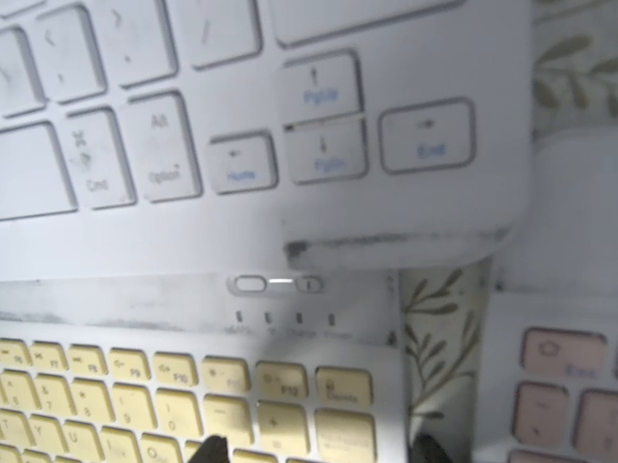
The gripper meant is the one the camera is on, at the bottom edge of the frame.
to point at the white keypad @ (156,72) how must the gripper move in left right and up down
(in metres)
left 0.035 m, up 0.085 m
